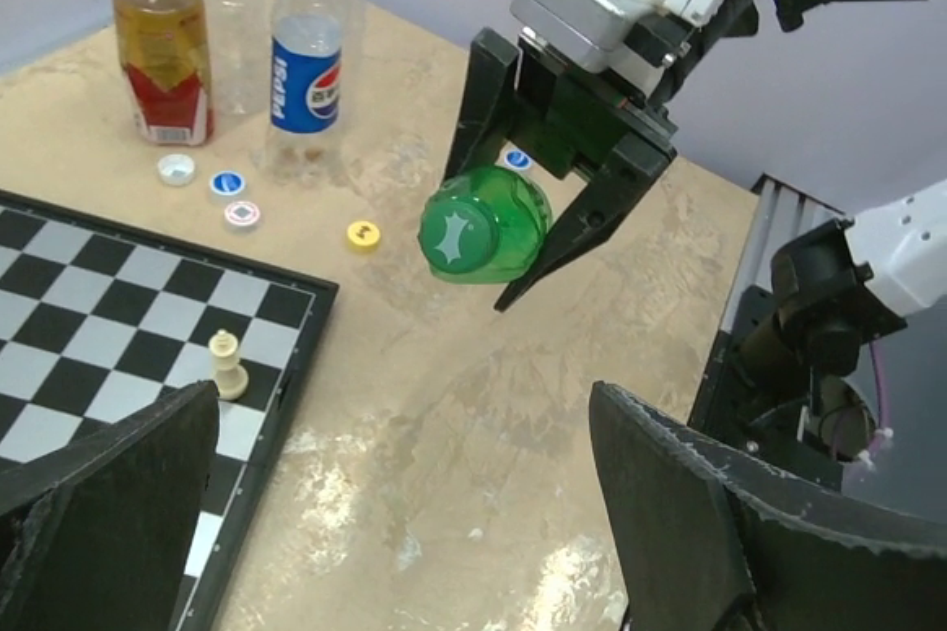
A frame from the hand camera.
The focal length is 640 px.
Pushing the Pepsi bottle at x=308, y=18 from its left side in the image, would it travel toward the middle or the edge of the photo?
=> the middle
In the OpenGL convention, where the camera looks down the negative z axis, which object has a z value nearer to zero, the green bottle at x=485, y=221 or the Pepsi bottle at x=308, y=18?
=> the green bottle
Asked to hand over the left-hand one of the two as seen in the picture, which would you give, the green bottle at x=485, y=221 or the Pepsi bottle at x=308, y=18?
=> the Pepsi bottle
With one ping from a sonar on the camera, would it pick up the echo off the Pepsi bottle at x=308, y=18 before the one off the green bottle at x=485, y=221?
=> no
